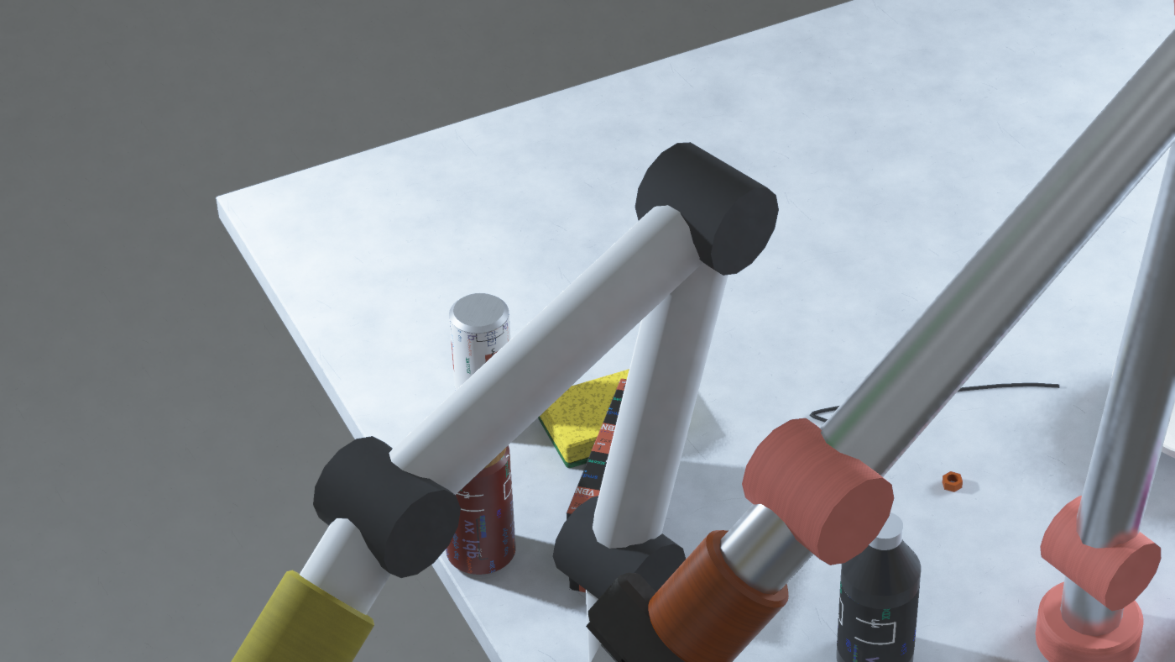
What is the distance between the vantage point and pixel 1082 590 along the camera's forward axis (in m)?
2.09

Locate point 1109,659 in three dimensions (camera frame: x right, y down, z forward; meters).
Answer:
(0.424, 0.267, 2.111)

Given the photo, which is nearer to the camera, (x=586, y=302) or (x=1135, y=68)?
(x=586, y=302)

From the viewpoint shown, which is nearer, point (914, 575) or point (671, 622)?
point (671, 622)

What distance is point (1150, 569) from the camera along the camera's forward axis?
2079 mm

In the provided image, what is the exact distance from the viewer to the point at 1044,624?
2130 millimetres

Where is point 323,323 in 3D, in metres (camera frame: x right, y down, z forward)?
(-0.252, -0.007, 2.483)

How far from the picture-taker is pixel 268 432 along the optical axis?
3703 mm

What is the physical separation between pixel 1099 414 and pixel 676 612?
2.683ft

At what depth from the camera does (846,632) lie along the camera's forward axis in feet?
6.91

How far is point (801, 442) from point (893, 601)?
0.47m

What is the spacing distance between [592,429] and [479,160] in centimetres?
44.9

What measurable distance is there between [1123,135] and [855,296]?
0.79 m

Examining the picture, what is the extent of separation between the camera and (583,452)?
2.32 m

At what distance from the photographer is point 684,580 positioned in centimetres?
166.2

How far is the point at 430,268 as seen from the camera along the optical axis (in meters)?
2.54

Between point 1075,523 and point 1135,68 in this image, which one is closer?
point 1075,523
